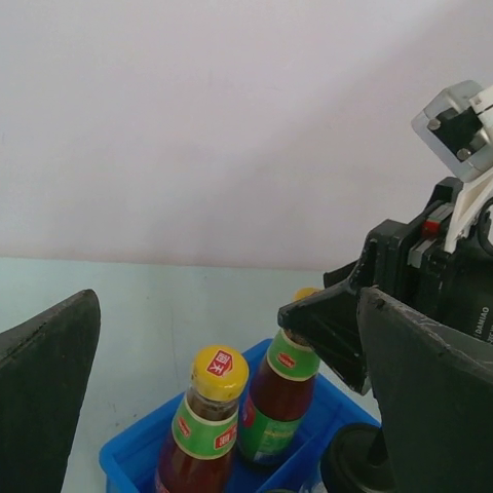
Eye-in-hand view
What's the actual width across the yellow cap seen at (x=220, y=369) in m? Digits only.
0.03
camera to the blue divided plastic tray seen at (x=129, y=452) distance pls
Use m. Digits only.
0.32
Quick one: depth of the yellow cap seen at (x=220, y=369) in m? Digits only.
0.25
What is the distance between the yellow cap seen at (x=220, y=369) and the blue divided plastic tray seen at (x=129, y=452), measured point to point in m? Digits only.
0.13
